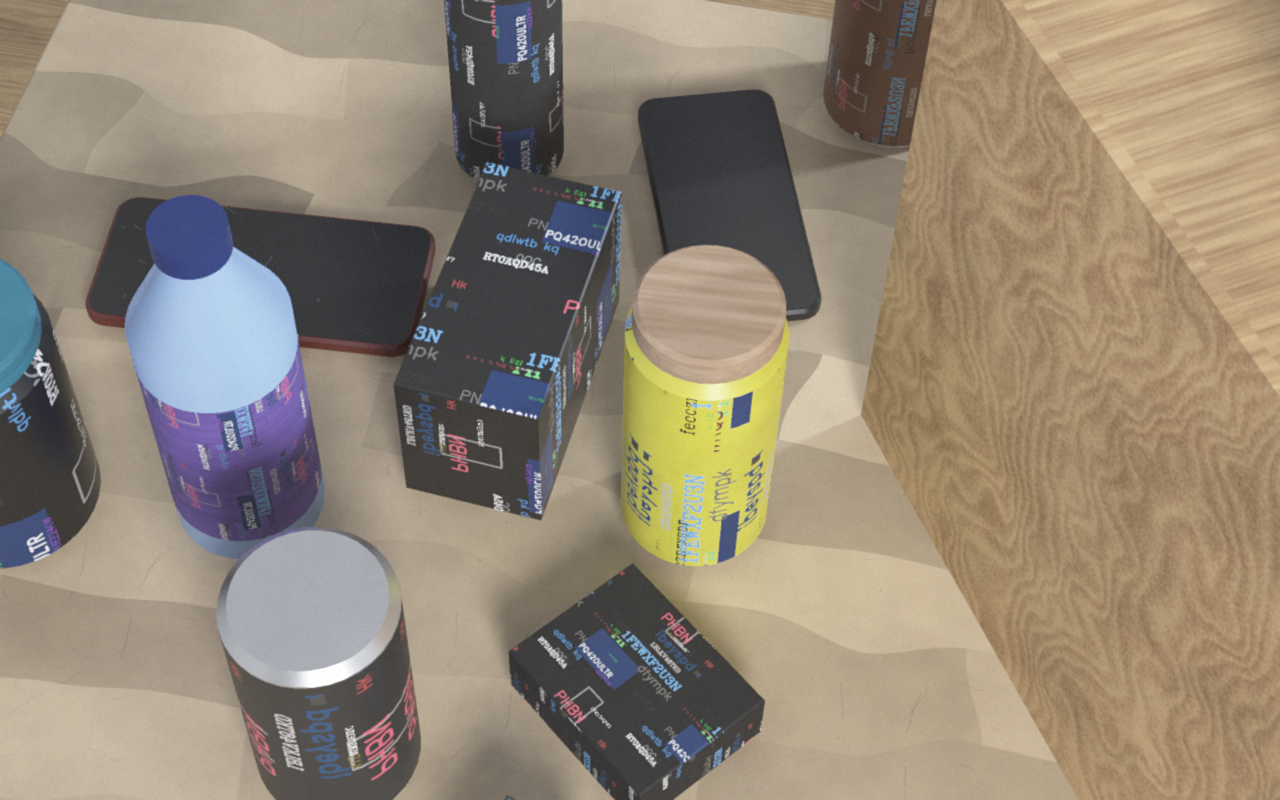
Q1. How far apart, point to point, are the jar near [701, 403] and the box near [510, 341] in inches?
A1. Close to 4.3 inches.

Q2. Estimate the distance from the camera to the jar near [701, 403]. In inches, please.
A2. Roughly 32.1 inches from the viewpoint.

Q3. What's the distance from my viewpoint to the can near [321, 666] in inches?
A3. That's 29.6 inches.

